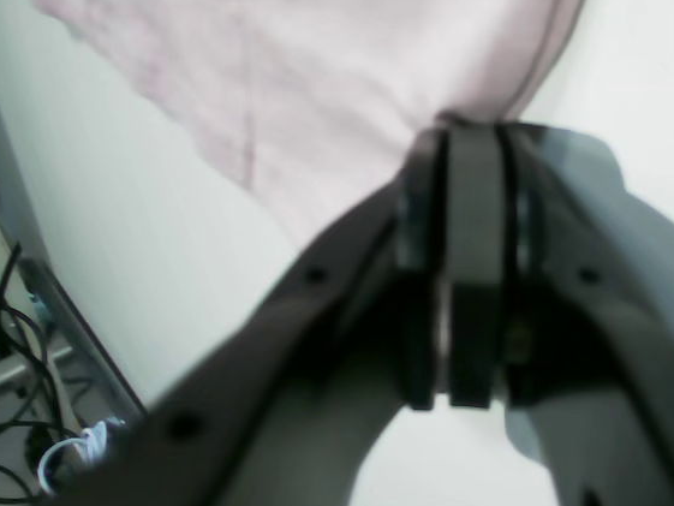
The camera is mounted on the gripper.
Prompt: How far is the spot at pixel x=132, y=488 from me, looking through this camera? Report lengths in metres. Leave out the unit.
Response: 0.063

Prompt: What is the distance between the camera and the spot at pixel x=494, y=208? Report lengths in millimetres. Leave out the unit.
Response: 93

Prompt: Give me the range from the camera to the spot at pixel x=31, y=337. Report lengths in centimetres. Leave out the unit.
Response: 56.2

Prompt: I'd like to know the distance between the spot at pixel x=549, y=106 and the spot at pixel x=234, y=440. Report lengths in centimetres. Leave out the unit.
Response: 7.3

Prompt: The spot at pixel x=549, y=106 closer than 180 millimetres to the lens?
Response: yes

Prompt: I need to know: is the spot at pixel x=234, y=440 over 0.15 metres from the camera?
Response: no

